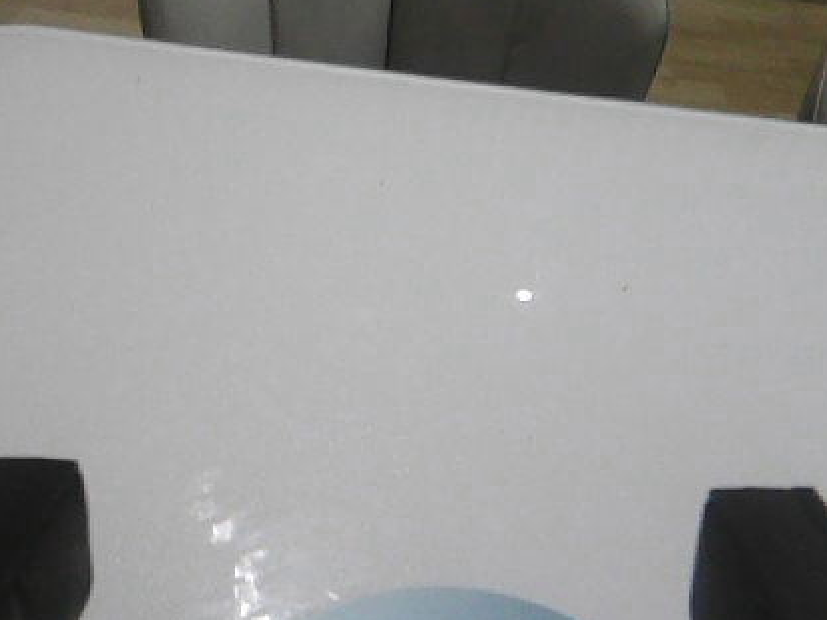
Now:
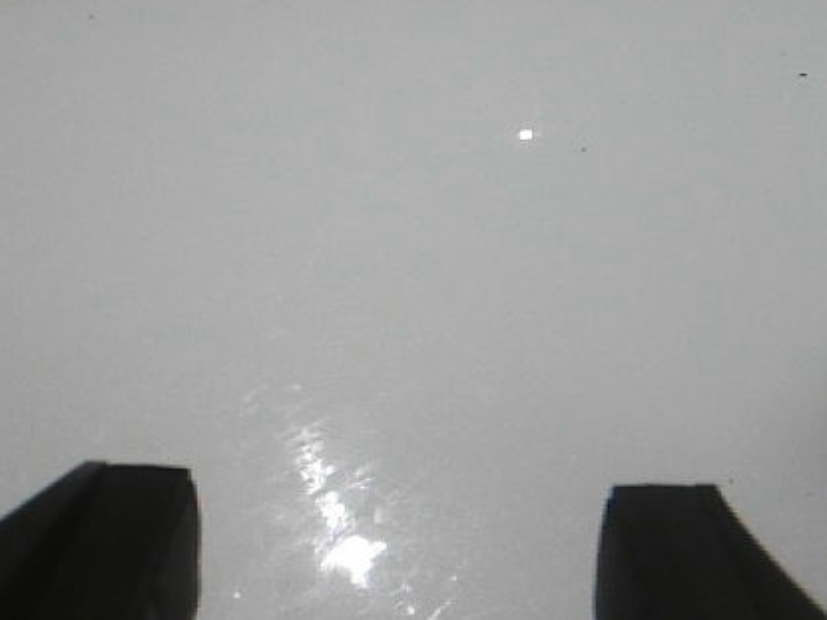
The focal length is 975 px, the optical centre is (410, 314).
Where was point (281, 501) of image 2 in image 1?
[244, 598]
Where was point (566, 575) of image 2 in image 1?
out of view
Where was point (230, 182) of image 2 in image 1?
[249, 252]
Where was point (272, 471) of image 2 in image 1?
[238, 562]
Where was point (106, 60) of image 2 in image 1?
[146, 113]
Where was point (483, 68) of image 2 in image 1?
[525, 191]
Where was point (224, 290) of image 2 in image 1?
[222, 358]
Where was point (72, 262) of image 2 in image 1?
[67, 301]
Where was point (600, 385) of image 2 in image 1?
[611, 533]
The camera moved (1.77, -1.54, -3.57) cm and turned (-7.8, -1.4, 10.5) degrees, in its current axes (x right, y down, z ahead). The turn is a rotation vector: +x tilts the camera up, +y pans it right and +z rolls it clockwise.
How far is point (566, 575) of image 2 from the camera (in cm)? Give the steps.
In image 1: out of view, so can't triangulate
Depth ≈ 40.7 cm
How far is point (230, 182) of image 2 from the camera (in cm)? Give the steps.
In image 1: (249, 252)
Lens distortion: small
With the camera's turn undone = (249, 252) rotated by (7.8, 1.4, -10.5) degrees = (250, 147)
Disparity in y = 147 - 182 = -35 px
Pixels from centre = 147 - 314 = -167 px
Depth = (focal length × move down - pixels from centre × move ahead) / disparity = (975 × (-1.54) - (-167) × (-3.57)) / (-35) = (-1501.5 - 596.19) / (-35) = -2097.69 / (-35) = 59.9 cm
